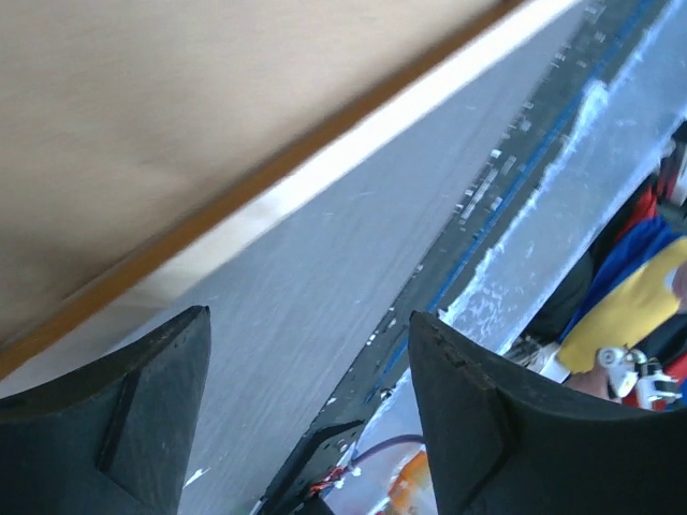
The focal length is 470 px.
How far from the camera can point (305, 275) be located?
0.205m

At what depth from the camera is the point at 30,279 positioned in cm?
10.9

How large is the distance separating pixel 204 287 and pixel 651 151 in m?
0.665

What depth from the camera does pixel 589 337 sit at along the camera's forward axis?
3.039 ft

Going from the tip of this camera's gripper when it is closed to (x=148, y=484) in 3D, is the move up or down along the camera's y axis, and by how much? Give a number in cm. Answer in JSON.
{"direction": "down", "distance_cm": 2.8}

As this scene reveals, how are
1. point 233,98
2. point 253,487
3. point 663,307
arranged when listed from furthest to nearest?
point 663,307
point 253,487
point 233,98

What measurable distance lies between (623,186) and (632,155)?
88 mm

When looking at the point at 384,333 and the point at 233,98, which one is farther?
the point at 384,333

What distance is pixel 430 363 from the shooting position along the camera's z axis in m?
0.121

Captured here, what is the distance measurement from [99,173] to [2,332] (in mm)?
48

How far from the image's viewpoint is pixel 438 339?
4.54 inches

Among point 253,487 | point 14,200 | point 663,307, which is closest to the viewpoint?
point 14,200

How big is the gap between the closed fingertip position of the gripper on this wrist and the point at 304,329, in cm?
8.9

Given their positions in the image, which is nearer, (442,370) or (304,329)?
(442,370)

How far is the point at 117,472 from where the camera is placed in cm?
7.7

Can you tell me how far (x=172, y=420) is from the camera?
107mm

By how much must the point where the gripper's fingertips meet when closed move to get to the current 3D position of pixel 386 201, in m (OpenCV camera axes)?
(0.032, -0.045, 0.069)

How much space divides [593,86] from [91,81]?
0.322m

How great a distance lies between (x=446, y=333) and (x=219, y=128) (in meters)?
0.081

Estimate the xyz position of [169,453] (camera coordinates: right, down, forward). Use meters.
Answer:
(-0.041, 0.046, 0.105)

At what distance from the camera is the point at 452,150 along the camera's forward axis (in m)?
0.235

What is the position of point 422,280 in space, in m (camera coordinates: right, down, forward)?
(0.052, 0.015, 0.314)

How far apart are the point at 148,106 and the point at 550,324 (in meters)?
0.957

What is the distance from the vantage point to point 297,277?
20.2 centimetres

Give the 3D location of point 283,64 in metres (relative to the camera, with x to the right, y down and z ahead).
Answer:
(-0.017, -0.054, 0.129)

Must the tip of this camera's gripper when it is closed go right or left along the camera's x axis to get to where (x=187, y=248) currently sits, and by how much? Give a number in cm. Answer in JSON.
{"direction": "left", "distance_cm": 3.4}

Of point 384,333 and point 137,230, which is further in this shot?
point 384,333
